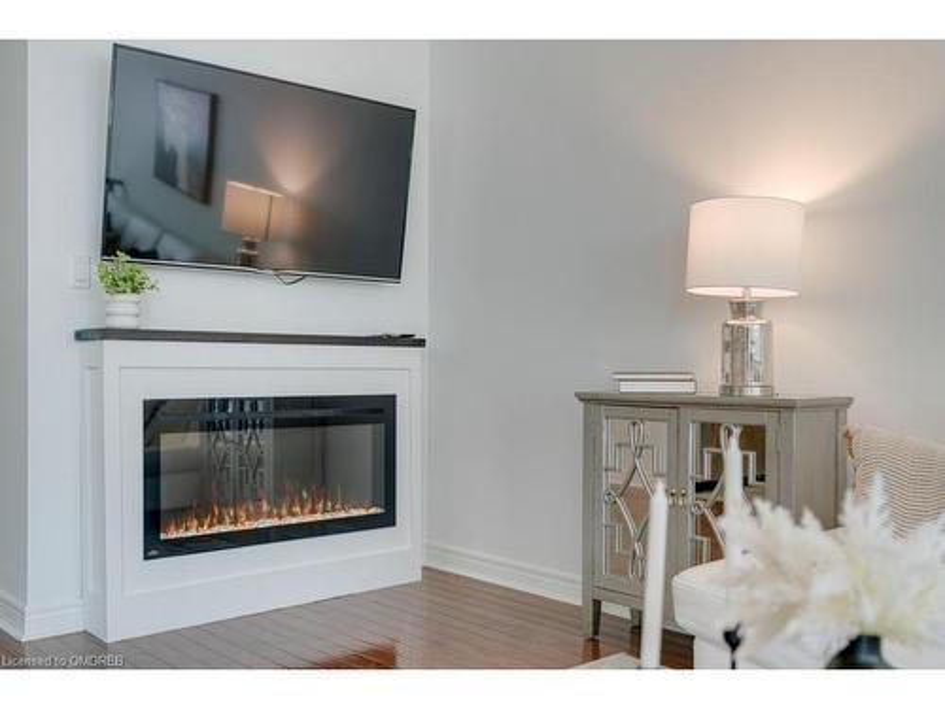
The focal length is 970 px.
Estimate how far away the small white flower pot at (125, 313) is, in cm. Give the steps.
Edge pixels: (104, 310), (141, 310)
Actual span ≈ 12.3 cm
Span in the image = 141 − 104 = 37 px
Distance = focal length × actual span ÷ span in the image = 970 × 12.3 ÷ 37 = 322.5 cm
